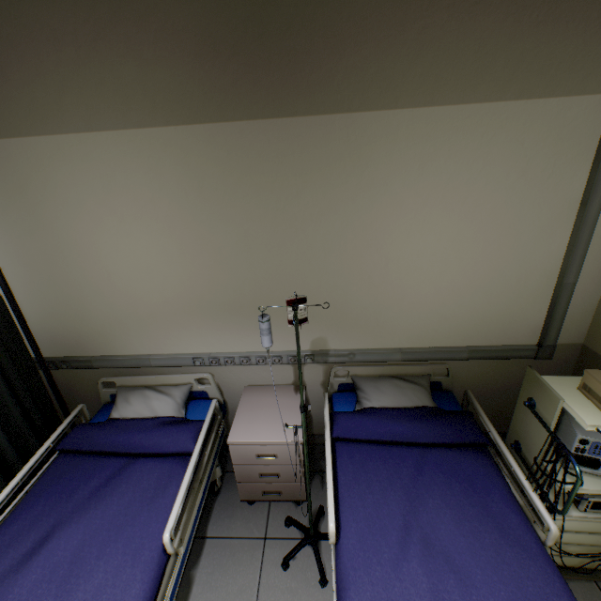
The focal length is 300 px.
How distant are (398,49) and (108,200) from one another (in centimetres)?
195

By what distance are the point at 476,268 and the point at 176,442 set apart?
2.36m

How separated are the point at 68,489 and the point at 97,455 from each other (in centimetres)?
23

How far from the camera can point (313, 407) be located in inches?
104

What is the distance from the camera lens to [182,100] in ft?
5.69

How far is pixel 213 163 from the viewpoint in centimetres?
187

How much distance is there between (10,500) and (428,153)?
3.70m

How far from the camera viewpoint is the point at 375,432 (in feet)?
6.58

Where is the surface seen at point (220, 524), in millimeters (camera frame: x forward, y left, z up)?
(2189, 585, -1632)

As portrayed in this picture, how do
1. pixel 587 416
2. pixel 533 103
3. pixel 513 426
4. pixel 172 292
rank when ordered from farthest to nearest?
pixel 172 292
pixel 513 426
pixel 533 103
pixel 587 416

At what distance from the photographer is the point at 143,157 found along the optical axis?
6.13ft

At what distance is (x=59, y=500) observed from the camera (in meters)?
1.75

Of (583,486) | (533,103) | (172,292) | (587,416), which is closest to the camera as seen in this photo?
(587,416)

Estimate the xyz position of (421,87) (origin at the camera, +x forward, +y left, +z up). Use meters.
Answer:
(1.66, -0.67, 1.18)

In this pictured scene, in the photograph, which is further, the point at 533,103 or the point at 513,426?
the point at 513,426

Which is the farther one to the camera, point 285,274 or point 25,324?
point 25,324

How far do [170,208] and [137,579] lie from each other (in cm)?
200

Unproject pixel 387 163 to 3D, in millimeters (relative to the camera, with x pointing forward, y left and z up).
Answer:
(1825, -528, 830)

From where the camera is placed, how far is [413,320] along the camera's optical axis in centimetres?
225

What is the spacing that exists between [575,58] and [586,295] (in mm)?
1457

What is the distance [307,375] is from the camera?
8.18 ft

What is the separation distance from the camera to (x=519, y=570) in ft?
4.42
